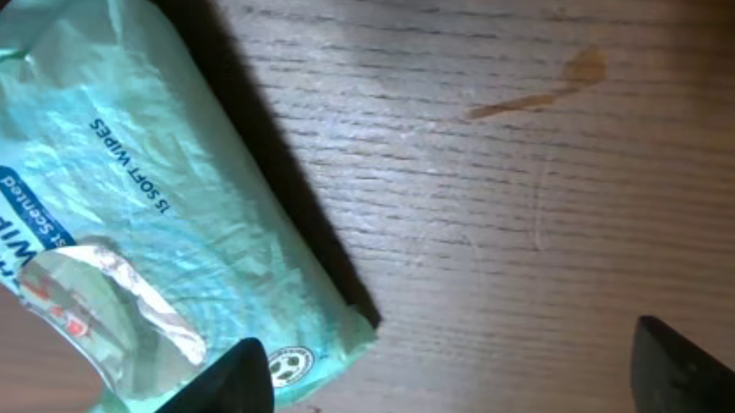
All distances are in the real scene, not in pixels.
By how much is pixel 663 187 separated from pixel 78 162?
121mm

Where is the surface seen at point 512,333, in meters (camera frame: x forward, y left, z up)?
(0.168, -0.043, -0.037)

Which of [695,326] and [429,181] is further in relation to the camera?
[695,326]

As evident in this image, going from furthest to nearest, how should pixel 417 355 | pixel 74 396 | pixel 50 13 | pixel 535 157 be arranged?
pixel 74 396, pixel 417 355, pixel 535 157, pixel 50 13

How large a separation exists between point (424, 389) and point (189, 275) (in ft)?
0.327

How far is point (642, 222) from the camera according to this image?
13.3cm

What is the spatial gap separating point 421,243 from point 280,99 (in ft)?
0.169

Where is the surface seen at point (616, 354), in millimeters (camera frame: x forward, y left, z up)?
(168, -76, -45)

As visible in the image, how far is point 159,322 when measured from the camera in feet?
0.428

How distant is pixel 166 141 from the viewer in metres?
0.111

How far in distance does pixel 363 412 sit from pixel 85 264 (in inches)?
4.74

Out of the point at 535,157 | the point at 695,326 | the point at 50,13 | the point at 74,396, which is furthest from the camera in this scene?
the point at 74,396

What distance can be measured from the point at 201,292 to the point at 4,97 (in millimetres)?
52

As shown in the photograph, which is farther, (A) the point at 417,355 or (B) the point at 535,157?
(A) the point at 417,355

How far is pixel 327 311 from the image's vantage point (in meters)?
0.148

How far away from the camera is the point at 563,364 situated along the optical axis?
0.175 metres

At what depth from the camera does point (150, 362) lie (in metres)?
0.136

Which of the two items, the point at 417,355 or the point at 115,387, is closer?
the point at 115,387

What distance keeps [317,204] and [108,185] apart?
0.049 m

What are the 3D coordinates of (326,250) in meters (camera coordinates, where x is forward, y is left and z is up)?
(0.155, 0.010, -0.011)

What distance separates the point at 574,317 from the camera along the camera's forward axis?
0.160m

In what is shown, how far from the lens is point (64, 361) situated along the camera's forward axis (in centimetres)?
20.7

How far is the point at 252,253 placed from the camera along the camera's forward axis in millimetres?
129
